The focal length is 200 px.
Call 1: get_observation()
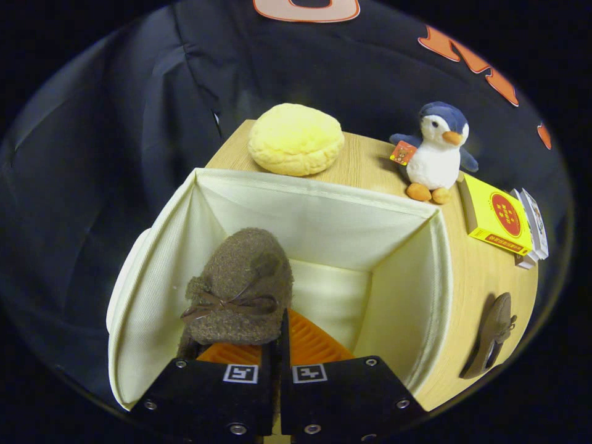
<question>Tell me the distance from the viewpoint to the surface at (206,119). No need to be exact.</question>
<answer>0.59 meters</answer>
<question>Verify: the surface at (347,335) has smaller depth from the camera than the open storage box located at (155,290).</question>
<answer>nope</answer>
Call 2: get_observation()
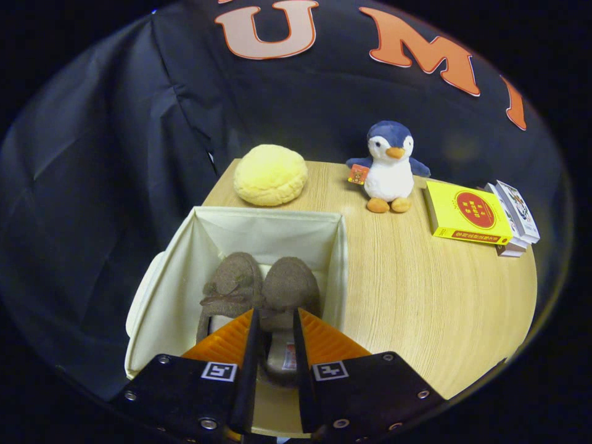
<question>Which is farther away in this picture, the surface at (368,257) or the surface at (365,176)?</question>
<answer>the surface at (365,176)</answer>
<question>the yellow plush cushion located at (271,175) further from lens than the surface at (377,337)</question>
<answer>yep</answer>
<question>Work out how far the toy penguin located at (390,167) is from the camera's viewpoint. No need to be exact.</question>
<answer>0.38 meters</answer>
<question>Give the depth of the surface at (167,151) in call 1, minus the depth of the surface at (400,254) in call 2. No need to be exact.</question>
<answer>0.17 meters</answer>
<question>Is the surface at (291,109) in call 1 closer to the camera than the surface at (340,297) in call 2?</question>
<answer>nope</answer>
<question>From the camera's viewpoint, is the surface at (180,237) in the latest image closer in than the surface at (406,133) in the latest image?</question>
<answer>yep</answer>
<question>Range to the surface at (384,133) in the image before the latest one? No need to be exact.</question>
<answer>0.52 meters</answer>
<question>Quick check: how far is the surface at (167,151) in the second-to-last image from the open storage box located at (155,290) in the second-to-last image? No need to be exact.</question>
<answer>0.62 meters</answer>
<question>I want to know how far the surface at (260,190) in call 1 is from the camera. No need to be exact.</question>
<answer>0.16 meters</answer>
